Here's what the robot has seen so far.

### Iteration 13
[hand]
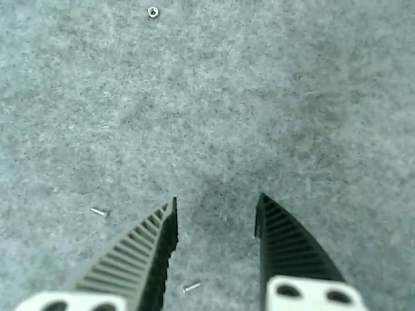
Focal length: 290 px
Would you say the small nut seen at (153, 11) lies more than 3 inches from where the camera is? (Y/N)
Y.
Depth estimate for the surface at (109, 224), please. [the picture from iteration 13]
5.9 inches.

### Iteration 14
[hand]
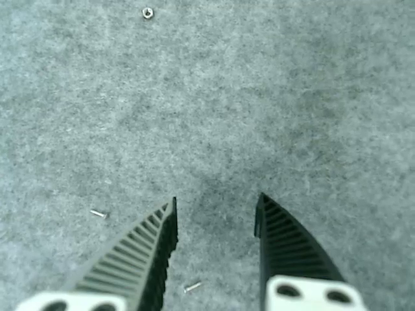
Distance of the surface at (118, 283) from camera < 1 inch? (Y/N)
N.
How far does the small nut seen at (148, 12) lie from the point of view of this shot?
6.2 inches.
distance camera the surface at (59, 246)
5.9 inches.
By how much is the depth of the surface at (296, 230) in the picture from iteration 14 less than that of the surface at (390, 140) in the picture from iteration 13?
2.2 inches.

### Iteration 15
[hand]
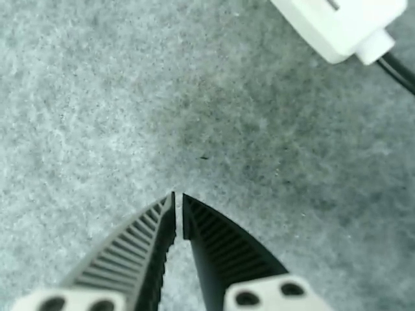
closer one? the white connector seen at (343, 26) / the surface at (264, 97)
The white connector seen at (343, 26).
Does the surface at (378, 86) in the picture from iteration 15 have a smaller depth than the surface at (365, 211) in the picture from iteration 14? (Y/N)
Y.
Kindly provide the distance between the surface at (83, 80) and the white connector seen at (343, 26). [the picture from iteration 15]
4.7 inches.
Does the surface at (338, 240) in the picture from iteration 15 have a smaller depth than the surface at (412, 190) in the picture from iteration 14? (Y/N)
Y.
